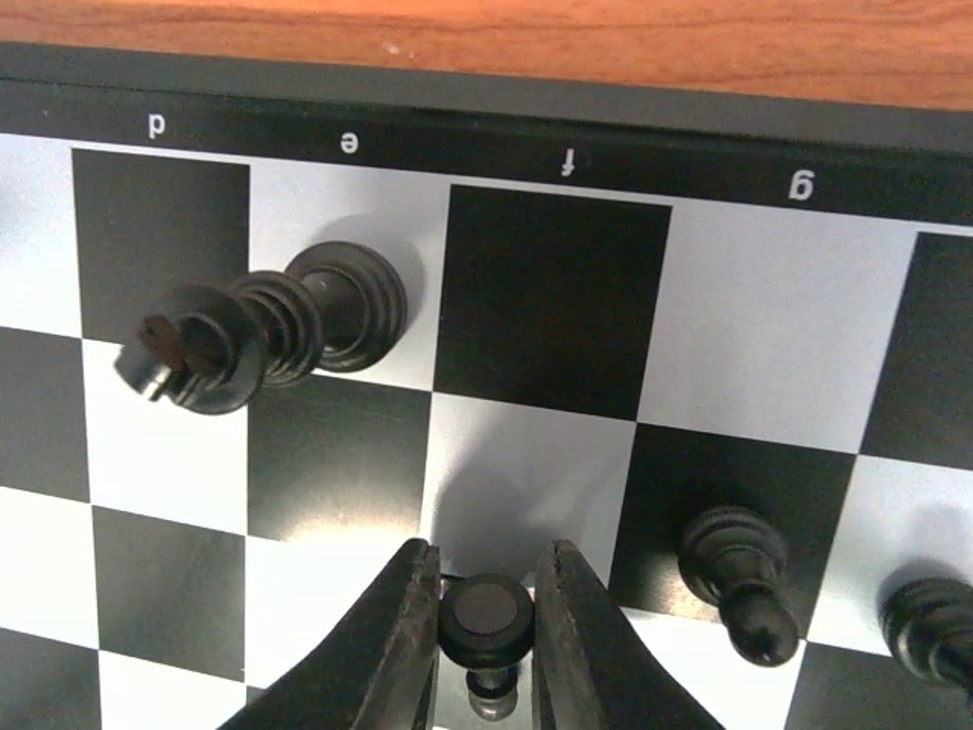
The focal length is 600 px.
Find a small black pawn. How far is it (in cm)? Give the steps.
Location: (732, 554)
Edges: (700, 516), (797, 644)
Apparent span = √((797 − 700)² + (644 − 516)²) = 161 px
Real span ≈ 2.1 cm
Distance = focal length × real span / apparent span = 600 × 2.1 / 161 = 7.8 cm
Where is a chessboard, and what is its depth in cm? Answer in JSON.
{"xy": [613, 350], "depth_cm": 8.7}
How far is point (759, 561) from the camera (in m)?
0.081
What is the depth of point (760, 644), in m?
0.069
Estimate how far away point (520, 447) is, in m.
0.093
